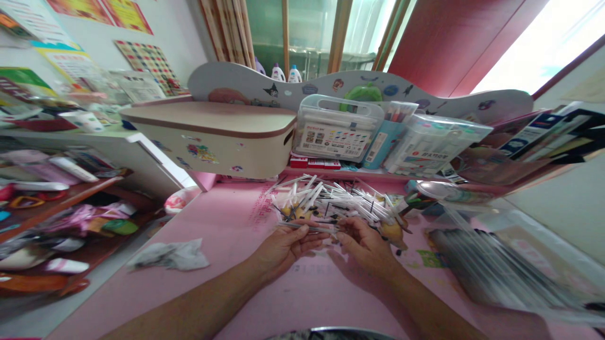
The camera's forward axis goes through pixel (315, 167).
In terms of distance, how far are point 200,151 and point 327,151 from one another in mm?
230

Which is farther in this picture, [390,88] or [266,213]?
[266,213]

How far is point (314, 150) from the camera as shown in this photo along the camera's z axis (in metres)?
0.33

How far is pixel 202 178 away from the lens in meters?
0.40

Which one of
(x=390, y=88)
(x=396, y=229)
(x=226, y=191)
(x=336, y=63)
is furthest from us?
(x=336, y=63)

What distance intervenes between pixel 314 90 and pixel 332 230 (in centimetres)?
37.9

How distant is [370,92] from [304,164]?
232 mm

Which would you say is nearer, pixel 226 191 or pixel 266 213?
pixel 266 213

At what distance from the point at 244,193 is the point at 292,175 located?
0.16 metres

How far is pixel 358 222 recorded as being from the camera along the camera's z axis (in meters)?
0.28

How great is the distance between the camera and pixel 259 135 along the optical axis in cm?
20.6

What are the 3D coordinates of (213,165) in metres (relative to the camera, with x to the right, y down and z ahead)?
(-0.179, -0.004, 0.258)

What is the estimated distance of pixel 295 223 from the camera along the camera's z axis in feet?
0.96

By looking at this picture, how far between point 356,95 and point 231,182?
0.47 meters

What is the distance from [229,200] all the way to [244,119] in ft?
1.02

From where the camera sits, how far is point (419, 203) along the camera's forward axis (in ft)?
1.20

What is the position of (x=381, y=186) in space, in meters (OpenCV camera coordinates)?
(0.232, 0.085, 0.511)

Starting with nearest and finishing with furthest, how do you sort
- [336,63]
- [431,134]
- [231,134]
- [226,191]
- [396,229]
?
[231,134]
[431,134]
[396,229]
[226,191]
[336,63]

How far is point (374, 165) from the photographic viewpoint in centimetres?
35.4

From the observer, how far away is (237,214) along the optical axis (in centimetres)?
37.4

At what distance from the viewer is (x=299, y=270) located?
276 millimetres

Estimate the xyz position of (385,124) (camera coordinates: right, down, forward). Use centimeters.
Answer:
(13.7, -11.1, 28.6)

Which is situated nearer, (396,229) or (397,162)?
(397,162)
